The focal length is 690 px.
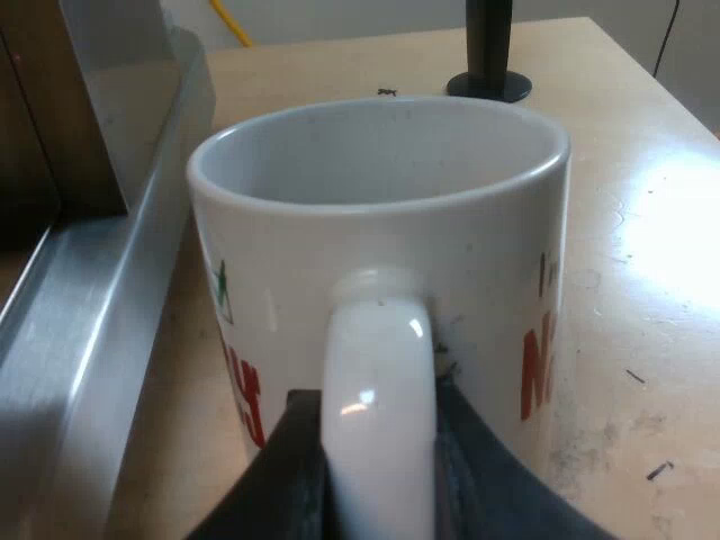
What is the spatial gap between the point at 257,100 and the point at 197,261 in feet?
0.555

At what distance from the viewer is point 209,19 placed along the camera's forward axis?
2.991 feet

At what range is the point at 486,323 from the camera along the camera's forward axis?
0.144 metres

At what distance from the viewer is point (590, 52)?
456 millimetres

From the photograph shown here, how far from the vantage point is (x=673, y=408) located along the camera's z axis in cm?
21.9

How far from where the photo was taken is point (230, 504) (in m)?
0.075

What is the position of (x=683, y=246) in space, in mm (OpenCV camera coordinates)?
(129, -15, 285)

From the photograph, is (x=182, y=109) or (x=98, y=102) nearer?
(x=98, y=102)

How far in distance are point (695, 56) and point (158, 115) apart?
0.815 metres

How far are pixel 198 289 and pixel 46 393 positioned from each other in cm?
11.5

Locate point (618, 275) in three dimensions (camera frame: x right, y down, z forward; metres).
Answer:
(0.098, -0.003, 0.273)

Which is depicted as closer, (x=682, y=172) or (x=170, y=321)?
(x=170, y=321)

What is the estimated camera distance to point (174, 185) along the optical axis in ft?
0.884

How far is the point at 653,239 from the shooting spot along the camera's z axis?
29.1 cm

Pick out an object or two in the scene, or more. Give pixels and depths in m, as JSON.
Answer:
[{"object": "mug", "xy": [383, 224], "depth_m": 0.124}, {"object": "bench", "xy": [664, 259], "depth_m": 0.279}, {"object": "espresso machine", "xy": [90, 349], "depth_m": 0.180}]

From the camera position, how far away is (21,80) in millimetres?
205

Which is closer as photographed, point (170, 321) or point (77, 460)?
point (77, 460)

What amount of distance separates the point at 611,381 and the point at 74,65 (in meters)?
0.195
